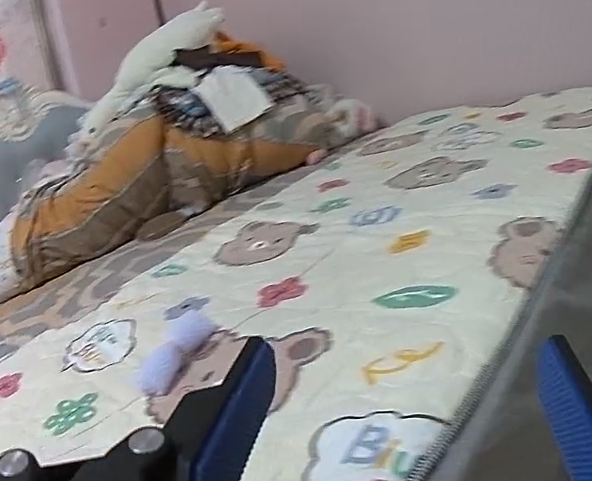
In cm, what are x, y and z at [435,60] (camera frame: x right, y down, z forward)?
(50.3, -67.6, 169.4)

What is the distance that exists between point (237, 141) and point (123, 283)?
2.167 feet

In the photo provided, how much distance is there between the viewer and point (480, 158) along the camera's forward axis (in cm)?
107.2

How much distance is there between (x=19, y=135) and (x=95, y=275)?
1.188 meters

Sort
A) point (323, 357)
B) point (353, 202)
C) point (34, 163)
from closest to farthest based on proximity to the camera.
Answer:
point (323, 357)
point (353, 202)
point (34, 163)

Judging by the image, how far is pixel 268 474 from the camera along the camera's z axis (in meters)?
0.394

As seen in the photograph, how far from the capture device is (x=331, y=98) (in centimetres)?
192.3

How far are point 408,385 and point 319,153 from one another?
1.387 metres

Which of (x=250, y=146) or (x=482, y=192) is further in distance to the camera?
(x=250, y=146)

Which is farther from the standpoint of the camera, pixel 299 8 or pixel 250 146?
pixel 299 8

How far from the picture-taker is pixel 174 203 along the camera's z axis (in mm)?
1609

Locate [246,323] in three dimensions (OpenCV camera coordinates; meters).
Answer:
(-0.073, 0.117, 0.690)

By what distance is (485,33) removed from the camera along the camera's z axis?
4.953 ft

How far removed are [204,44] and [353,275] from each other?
146.2 centimetres

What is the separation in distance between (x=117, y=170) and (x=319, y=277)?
99.1 cm

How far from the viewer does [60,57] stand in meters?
2.335

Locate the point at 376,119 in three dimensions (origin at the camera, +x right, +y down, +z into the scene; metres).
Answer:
(0.327, -0.507, 1.983)

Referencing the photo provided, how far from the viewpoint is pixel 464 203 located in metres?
0.820

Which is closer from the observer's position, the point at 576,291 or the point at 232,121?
the point at 576,291

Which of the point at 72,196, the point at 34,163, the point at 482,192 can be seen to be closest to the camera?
the point at 482,192

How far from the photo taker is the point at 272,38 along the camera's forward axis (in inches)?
85.53

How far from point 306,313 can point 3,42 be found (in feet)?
8.130

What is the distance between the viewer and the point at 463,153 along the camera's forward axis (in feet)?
3.768
